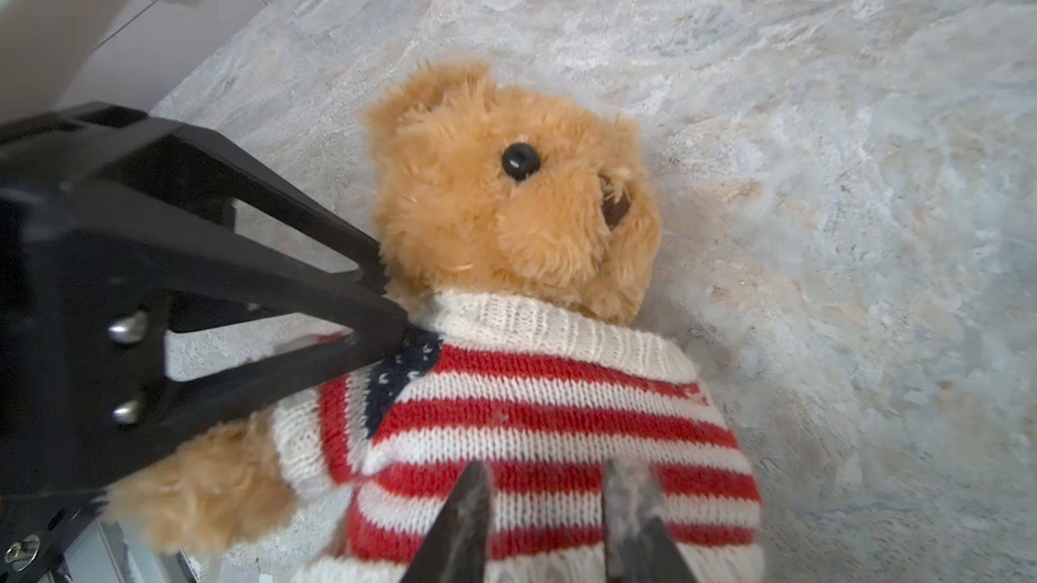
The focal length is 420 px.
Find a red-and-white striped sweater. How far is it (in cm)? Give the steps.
Position in the image: (537, 390)
Edge pixels: (277, 442), (736, 442)
Size in the image = 736 − 277 = 459 px
Physical size ≈ 14.2 cm
Distance from the camera = focal length × physical size ÷ size in the image = 420 × 14.2 ÷ 459 = 13.0 cm
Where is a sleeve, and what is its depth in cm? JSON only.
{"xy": [323, 422], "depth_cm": 12.8}
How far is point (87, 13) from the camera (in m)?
0.094
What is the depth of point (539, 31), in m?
0.353
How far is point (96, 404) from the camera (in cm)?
9.3
